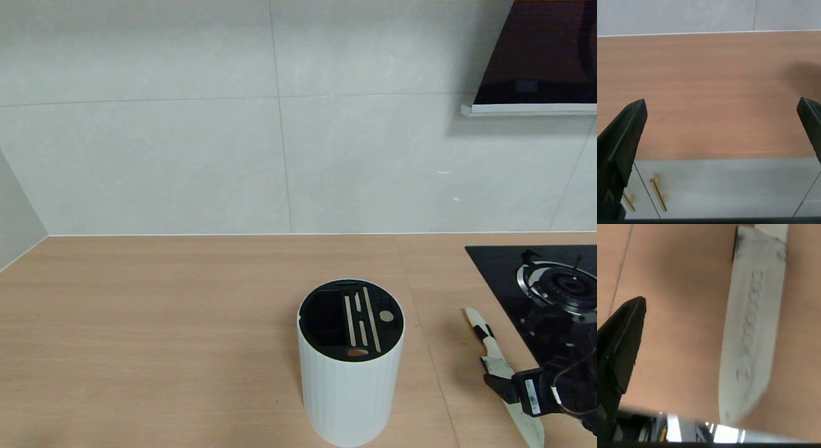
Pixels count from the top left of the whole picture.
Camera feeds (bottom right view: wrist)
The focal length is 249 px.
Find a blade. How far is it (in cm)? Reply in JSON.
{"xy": [755, 319], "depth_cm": 19.1}
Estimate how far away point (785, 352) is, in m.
0.201
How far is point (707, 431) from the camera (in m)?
0.191
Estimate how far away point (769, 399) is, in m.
0.195
